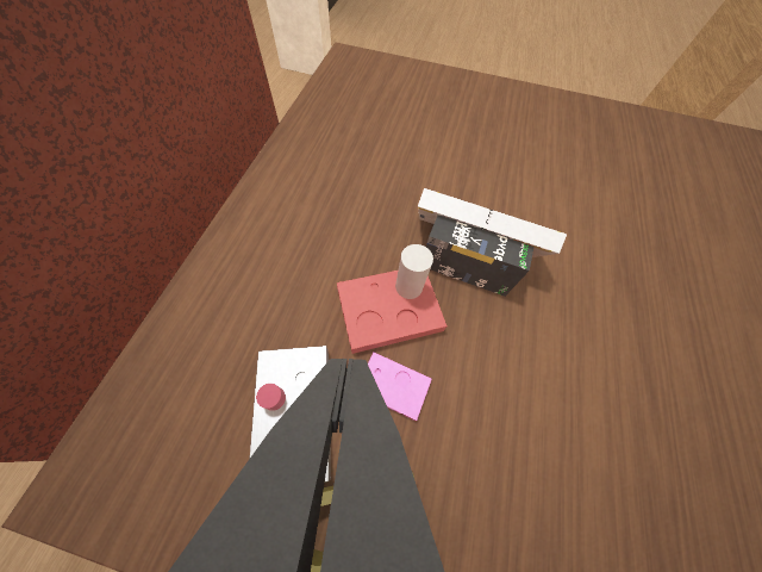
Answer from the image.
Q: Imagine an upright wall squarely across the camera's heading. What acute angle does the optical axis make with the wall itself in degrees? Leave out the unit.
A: 28
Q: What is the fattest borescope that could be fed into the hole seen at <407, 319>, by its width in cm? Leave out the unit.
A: 3
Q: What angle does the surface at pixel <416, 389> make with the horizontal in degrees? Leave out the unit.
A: 1
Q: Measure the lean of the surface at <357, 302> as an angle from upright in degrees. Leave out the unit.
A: 90
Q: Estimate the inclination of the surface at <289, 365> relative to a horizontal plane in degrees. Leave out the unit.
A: 0
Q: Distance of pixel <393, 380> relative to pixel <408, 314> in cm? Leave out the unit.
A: 8
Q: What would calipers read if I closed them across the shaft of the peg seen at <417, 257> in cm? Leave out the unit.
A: 3
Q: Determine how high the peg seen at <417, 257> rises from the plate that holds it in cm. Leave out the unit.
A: 7
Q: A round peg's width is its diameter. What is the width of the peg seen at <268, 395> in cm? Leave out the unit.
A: 2
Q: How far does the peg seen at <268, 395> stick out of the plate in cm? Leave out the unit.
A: 2
